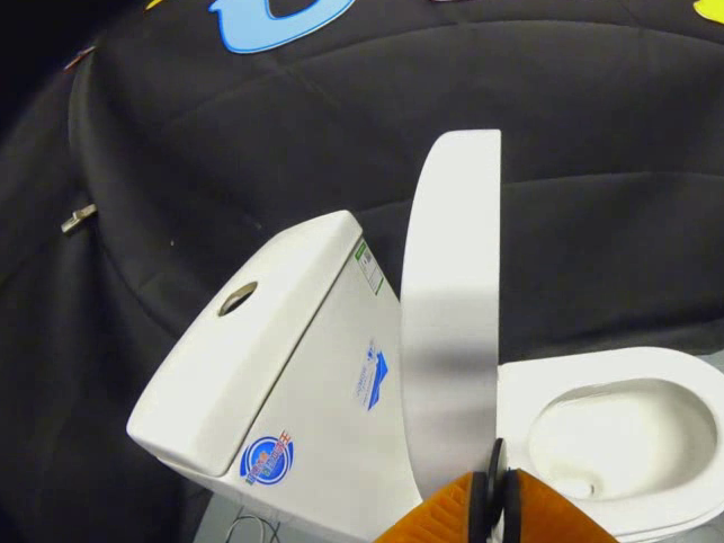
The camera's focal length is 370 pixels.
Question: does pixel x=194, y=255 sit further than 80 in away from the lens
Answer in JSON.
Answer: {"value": false}

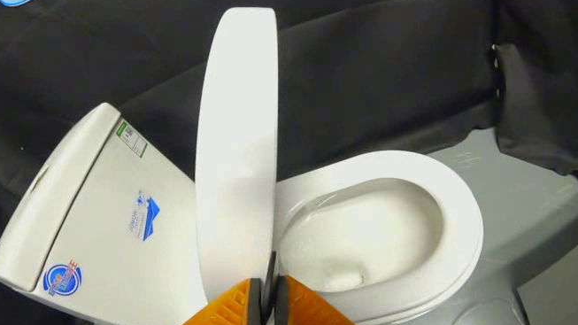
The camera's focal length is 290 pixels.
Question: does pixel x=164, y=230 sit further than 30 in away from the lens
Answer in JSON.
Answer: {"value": false}

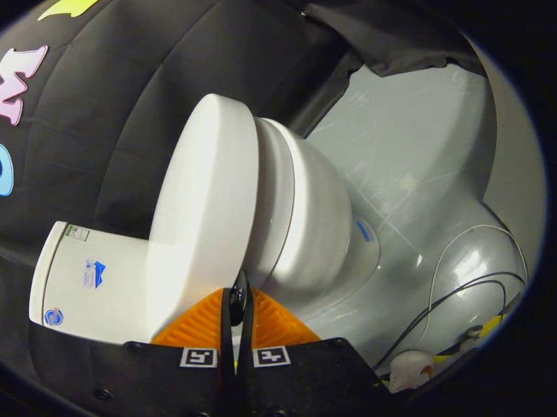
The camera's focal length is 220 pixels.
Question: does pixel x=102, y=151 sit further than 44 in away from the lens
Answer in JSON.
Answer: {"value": false}

